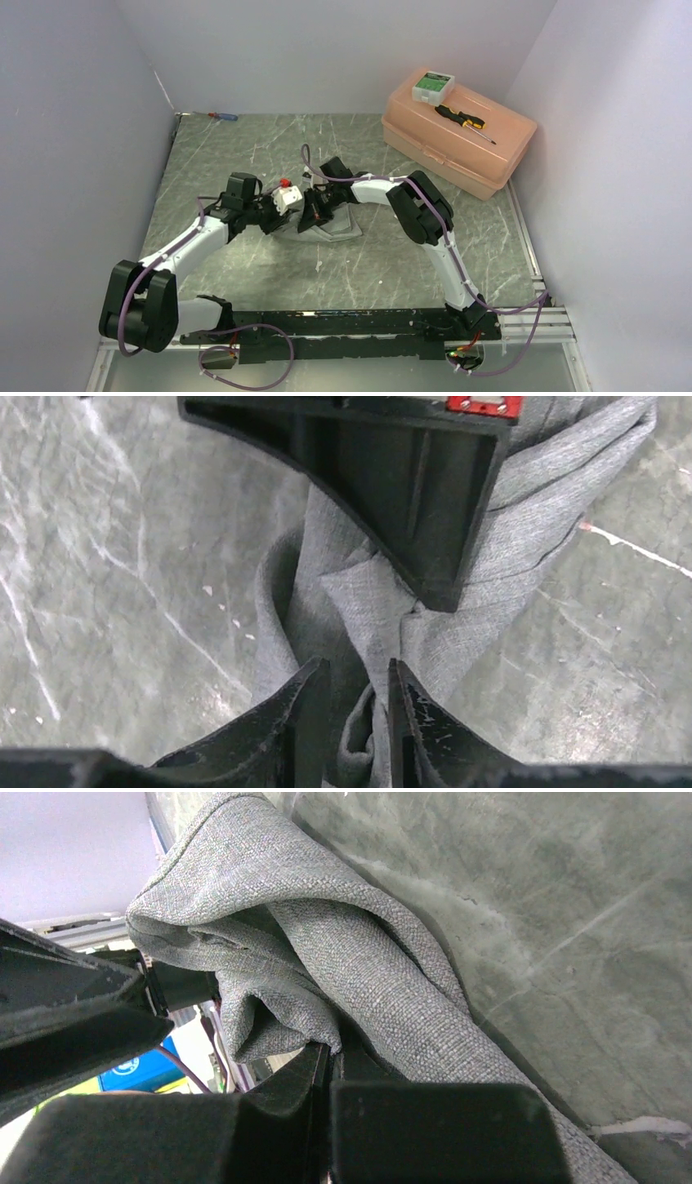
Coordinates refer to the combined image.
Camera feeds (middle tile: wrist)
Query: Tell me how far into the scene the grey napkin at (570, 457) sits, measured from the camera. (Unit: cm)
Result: About 17.0 cm.
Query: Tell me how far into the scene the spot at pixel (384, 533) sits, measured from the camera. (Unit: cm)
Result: About 18.1 cm.
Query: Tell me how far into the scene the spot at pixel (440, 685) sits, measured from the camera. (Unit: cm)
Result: About 20.6 cm.
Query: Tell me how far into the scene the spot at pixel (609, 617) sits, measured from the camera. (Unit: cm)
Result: About 20.1 cm.
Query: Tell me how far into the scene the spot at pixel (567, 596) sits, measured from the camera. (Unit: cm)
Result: About 20.4 cm.
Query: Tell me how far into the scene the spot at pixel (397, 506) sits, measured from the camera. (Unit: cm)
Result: About 17.3 cm.
